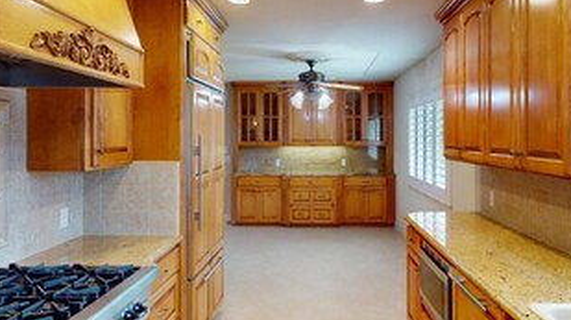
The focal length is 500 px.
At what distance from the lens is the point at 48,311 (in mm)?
1774

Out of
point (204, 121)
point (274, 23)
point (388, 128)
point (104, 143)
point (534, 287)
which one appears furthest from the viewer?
point (388, 128)

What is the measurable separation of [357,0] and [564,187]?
6.66ft

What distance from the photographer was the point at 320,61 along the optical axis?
656 cm

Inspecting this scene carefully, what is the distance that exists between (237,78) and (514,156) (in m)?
6.37

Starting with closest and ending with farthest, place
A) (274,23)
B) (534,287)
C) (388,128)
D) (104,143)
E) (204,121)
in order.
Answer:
(534,287), (104,143), (204,121), (274,23), (388,128)

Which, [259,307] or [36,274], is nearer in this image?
[36,274]

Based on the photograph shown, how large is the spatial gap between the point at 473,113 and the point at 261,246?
15.3 feet

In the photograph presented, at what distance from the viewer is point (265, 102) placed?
357 inches

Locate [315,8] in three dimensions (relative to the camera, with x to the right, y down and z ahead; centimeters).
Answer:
(25, -117, 399)

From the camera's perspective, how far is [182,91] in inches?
126

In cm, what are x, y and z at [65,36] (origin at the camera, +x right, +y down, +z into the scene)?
(-72, -40, 173)

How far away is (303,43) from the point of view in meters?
5.36

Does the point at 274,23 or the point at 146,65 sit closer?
the point at 146,65

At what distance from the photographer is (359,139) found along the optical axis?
29.0 ft

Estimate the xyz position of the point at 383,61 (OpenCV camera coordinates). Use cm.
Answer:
(132, -128, 665)

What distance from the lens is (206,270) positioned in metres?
3.65

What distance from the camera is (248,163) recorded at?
31.0 feet

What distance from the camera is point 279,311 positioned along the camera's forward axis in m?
4.44

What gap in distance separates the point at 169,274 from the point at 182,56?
4.39 ft

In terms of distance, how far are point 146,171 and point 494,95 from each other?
2.14 metres

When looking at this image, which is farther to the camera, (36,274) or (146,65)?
(146,65)

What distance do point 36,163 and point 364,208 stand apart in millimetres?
6660
